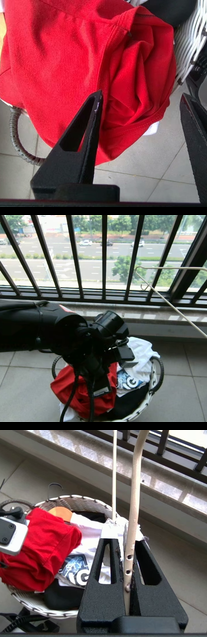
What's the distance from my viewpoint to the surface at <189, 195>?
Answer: Close to 98 cm.
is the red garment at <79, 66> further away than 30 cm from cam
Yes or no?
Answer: No.
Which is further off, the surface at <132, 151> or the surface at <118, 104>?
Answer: It's the surface at <132, 151>.
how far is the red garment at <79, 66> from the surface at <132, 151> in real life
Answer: I get 68 cm.
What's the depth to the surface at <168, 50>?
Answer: Close to 22 cm.
